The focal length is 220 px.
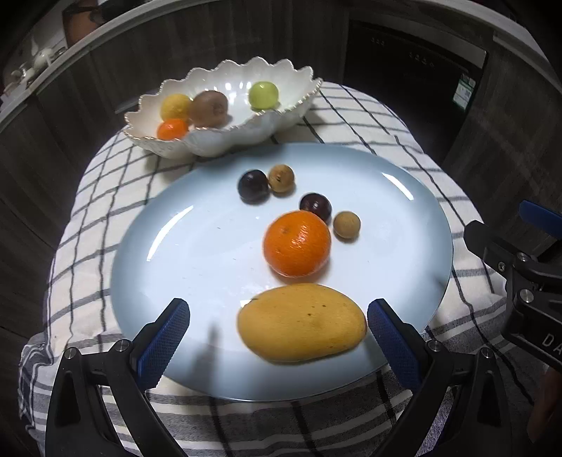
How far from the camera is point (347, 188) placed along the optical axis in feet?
0.701

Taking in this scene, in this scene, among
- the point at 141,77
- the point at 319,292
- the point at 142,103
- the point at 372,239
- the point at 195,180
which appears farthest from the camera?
the point at 141,77

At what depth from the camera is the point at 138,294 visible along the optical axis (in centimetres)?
15.1

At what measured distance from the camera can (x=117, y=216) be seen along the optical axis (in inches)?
8.36

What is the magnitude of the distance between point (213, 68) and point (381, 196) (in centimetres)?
82.9

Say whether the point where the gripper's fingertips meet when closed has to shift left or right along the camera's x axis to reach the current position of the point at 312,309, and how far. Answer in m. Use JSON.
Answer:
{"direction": "right", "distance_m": 0.019}

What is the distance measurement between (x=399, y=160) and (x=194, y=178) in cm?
25.7

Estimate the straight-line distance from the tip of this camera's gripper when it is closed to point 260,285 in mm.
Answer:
37

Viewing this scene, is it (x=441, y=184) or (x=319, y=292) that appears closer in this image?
(x=319, y=292)

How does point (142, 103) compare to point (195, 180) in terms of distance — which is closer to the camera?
point (195, 180)

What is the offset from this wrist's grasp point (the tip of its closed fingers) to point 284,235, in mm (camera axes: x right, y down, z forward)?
(4, -37, 10)

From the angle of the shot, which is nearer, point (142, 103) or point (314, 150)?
point (314, 150)

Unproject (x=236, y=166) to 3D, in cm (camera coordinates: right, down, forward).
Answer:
(-4.5, -7.8, 21.9)

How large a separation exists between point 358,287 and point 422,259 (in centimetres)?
6.8

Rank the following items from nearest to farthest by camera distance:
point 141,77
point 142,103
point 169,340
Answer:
point 169,340 < point 142,103 < point 141,77

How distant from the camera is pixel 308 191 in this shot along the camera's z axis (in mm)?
213

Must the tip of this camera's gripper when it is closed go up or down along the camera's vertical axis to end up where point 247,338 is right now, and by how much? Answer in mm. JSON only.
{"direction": "down", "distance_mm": 22}

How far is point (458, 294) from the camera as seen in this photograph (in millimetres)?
151

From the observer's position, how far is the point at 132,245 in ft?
0.551

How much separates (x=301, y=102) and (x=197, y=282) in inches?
8.18

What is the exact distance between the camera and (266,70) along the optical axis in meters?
0.310

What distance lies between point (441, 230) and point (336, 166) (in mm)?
130

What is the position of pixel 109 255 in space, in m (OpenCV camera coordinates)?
(-0.186, 0.018, 0.184)

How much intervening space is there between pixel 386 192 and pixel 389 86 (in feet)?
1.970

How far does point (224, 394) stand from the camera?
0.105 metres

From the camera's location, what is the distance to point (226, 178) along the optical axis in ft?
0.709

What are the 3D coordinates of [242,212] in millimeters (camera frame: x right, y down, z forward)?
(-34, -25, 202)
